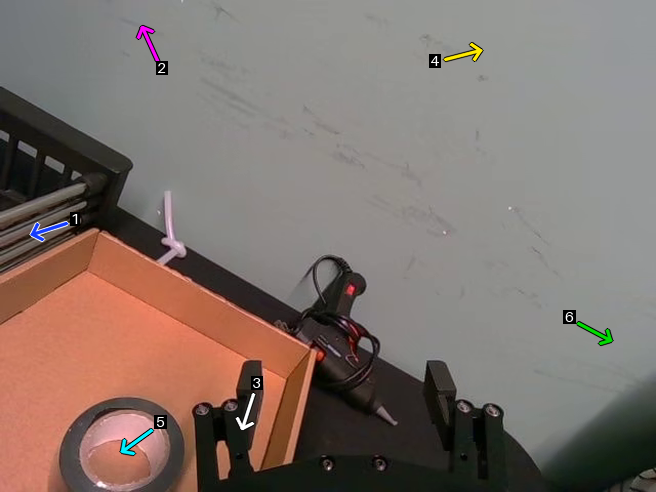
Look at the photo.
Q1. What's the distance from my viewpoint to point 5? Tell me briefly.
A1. That's 22.8cm.

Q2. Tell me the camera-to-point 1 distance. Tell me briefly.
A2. I'd estimate 25.2cm.

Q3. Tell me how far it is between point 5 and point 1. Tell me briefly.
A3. 14.5cm

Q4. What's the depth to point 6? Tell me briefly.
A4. Close to 41.5cm.

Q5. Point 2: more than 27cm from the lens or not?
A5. yes

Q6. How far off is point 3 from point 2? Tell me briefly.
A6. That's roughly 36.6cm.

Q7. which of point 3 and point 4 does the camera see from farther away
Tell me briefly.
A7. The more distant is point 4.

